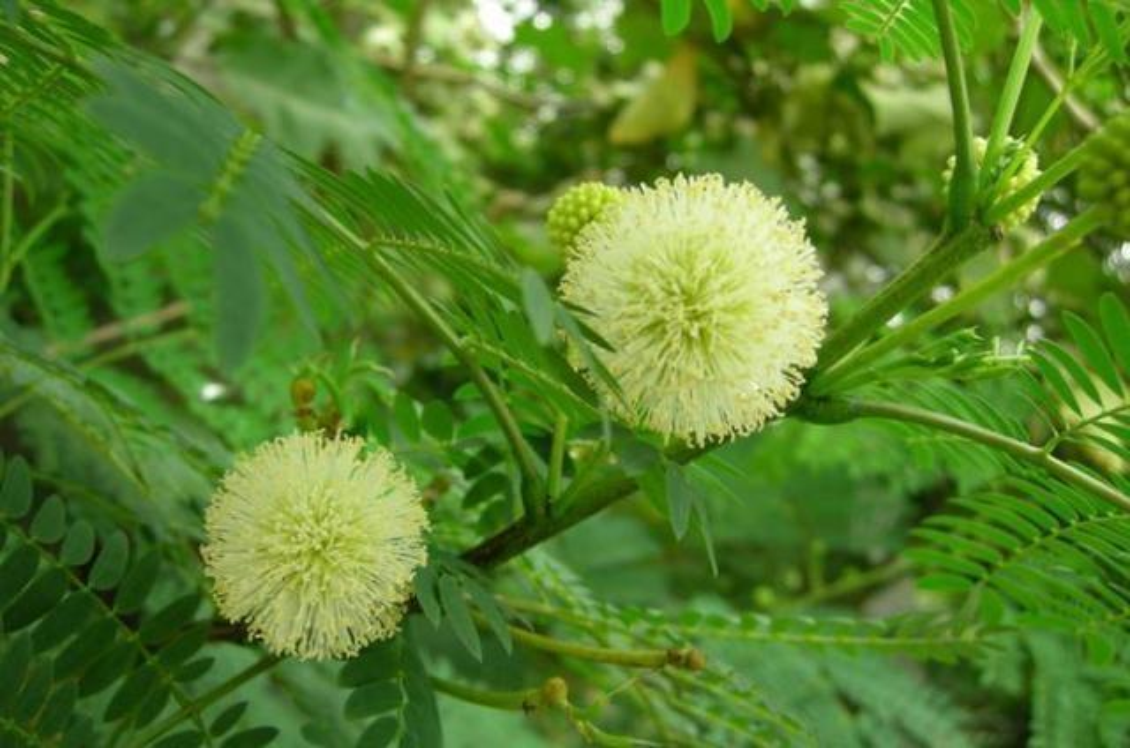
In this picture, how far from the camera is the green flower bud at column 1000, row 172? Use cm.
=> Around 16.5cm
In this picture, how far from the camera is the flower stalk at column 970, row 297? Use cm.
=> Around 16.1cm
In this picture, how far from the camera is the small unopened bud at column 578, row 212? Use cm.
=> Around 18.0cm
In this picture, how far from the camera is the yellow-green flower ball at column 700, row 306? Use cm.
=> Around 16.3cm
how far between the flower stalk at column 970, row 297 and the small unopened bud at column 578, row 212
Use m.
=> Around 0.039m
